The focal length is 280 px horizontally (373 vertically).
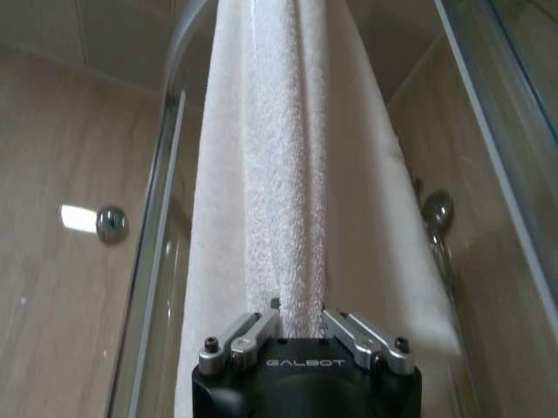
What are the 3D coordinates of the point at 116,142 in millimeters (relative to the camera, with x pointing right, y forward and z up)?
(-578, 990, 193)

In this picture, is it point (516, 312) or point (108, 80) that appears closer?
point (516, 312)

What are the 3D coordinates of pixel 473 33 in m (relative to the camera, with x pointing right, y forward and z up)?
(0.272, 0.389, 0.191)

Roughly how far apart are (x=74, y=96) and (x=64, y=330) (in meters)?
0.623

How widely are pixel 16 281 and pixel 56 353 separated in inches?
7.42

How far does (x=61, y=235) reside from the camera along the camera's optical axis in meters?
0.827

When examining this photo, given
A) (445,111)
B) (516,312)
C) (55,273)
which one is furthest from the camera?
(445,111)

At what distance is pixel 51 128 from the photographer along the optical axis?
92.9 cm

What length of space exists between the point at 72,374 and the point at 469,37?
39.32 inches

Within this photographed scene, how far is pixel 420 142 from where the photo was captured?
39.75 inches

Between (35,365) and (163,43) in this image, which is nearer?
(35,365)

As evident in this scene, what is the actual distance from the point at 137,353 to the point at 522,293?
0.798 m

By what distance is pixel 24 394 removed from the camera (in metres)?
0.681

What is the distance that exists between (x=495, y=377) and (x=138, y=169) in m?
1.130

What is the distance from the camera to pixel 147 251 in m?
0.528

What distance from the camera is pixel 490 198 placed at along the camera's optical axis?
762mm

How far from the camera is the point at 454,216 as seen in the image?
84.9 cm

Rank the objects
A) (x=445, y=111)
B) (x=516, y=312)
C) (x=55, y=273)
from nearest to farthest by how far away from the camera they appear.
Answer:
(x=516, y=312) < (x=55, y=273) < (x=445, y=111)

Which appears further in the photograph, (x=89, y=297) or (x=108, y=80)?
(x=108, y=80)

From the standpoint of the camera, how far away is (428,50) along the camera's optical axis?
1022 mm

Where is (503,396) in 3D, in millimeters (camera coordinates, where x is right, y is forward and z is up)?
(509, 633, -310)

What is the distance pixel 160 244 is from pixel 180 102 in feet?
0.997

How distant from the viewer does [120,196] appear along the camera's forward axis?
93.0 cm
